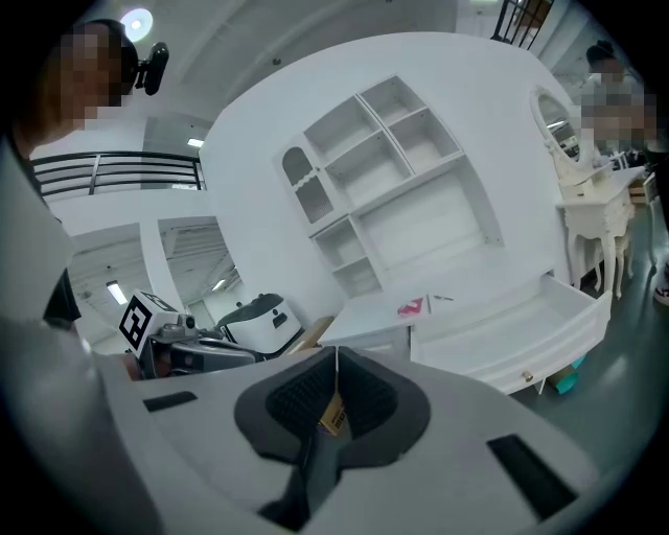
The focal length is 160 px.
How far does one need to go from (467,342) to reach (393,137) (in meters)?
0.981

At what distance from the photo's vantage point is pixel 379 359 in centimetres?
8.2

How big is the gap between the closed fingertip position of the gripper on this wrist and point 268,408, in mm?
66

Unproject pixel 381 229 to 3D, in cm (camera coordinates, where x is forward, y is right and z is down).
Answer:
(104.8, 31.1, -27.0)

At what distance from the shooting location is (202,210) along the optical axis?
66.91 inches

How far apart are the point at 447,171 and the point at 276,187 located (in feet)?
4.496

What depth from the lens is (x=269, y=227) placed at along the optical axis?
145.1 centimetres

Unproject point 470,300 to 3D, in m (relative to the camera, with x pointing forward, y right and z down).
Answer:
(0.417, 0.440, 0.104)

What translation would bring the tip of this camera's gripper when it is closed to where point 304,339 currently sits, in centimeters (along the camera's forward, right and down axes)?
(93.8, -21.2, 44.4)

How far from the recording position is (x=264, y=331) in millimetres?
1053

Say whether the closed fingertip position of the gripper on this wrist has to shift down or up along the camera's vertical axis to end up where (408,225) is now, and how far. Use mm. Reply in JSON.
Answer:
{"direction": "up", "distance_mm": 339}

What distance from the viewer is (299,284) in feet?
4.778

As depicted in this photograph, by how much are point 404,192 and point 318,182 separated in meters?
0.550

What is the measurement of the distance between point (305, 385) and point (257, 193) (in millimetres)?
1767

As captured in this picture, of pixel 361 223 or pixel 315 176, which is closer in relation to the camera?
pixel 315 176

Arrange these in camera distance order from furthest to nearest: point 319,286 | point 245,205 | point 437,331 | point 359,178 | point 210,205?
point 210,205, point 245,205, point 319,286, point 359,178, point 437,331

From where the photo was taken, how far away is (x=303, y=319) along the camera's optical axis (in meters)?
1.539

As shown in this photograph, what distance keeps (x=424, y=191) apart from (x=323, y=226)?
685mm

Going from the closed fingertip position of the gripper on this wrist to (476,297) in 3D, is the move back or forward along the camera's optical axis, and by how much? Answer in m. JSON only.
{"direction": "forward", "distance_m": 0.307}

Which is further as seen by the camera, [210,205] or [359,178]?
[210,205]

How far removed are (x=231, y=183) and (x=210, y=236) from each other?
144.9cm

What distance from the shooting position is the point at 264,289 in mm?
1690

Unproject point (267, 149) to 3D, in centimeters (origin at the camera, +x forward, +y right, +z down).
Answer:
(126.0, -67.4, -116.4)

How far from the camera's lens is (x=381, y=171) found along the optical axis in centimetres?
94.6

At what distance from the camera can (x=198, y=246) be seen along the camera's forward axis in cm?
245.5

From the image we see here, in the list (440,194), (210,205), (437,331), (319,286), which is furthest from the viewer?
(210,205)

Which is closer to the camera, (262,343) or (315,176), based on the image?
(315,176)
